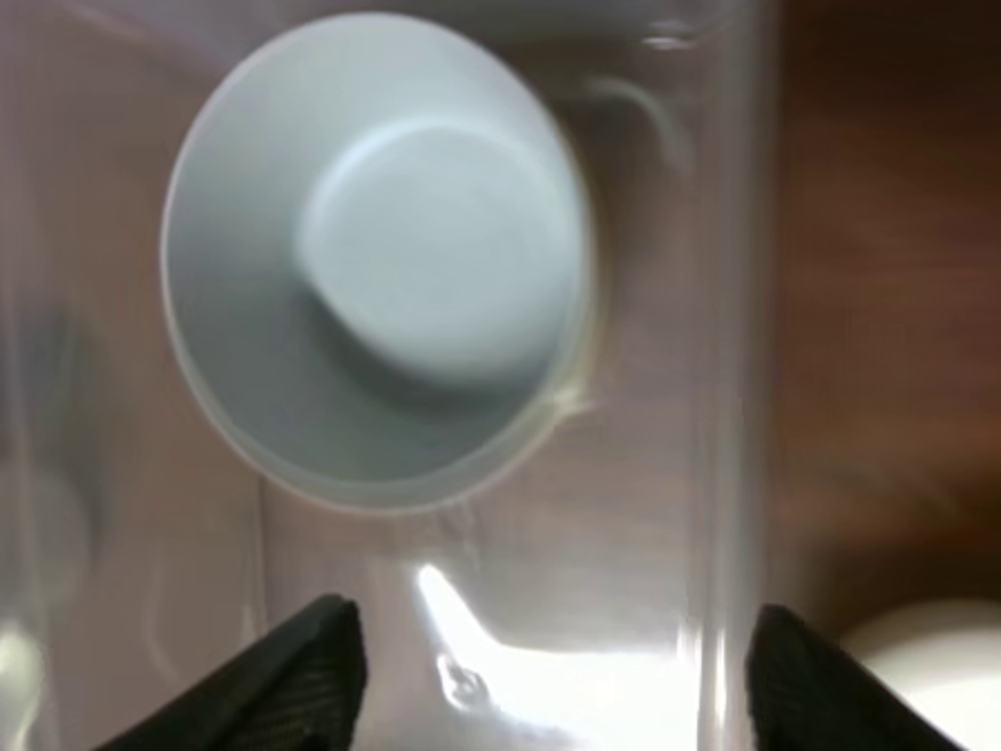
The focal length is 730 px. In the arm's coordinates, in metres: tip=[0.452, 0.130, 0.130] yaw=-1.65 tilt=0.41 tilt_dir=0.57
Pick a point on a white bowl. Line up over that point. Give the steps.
White bowl: pixel (378, 229)
Going straight down, the gripper lands at: (664, 460)
Offset right in the picture ~ -0.078 m
Offset up in the picture ~ 0.070 m
Picture right, in the arm's axes = (cos(yaw), sin(yaw)) = (cos(-1.65), sin(-1.65)) = (-0.079, -0.997)
Picture up, in the arm's axes = (-sin(yaw), cos(yaw)) = (0.997, -0.079)
Move = offset right * picture right + offset up * picture up = -0.078 * (-0.079, -0.997) + 0.070 * (0.997, -0.079) = (0.076, 0.072) m
Target = tip + move = (0.452, 0.130) + (0.076, 0.072) = (0.528, 0.202) m
Distance to move = sqrt(0.076**2 + 0.072**2) = 0.105 m
Lined up already (within 0.02 m)? 0.105 >= 0.02, so no
